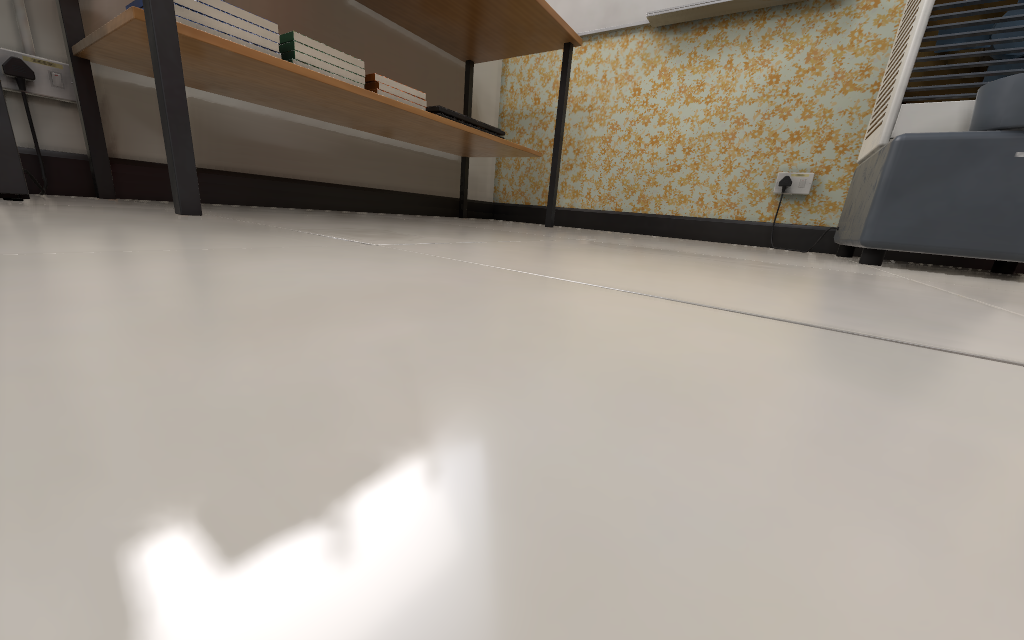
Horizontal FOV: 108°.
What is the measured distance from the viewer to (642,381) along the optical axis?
13.1cm

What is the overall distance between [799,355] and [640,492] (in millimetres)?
147

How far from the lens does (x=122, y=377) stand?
0.340ft

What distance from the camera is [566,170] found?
6.513 ft

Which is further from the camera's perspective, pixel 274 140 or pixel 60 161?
pixel 274 140

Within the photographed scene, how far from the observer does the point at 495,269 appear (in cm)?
35.0

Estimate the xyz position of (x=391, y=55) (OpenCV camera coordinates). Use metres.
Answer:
(-0.487, -1.068, 1.527)

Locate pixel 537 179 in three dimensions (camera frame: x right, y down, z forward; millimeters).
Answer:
(141, -775, 2087)

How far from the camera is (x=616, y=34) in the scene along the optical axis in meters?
1.735

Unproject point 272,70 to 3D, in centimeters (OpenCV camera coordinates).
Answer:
(-51.4, -53.5, 81.1)

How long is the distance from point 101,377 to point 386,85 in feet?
3.773

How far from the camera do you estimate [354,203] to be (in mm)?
1520

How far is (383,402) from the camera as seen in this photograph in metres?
0.103

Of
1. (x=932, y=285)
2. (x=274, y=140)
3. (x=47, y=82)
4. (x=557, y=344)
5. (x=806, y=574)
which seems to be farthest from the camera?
(x=274, y=140)

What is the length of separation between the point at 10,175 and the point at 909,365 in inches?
43.88

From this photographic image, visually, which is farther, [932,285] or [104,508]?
[932,285]

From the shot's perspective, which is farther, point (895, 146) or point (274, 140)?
point (274, 140)

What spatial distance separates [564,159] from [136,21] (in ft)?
5.457

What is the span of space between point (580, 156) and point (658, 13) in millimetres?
620

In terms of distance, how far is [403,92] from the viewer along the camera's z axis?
1.074m

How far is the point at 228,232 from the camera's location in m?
0.459

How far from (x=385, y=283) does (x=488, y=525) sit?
20.9 centimetres

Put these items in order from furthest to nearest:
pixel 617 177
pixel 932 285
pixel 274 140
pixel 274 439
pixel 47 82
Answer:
pixel 617 177, pixel 274 140, pixel 47 82, pixel 932 285, pixel 274 439
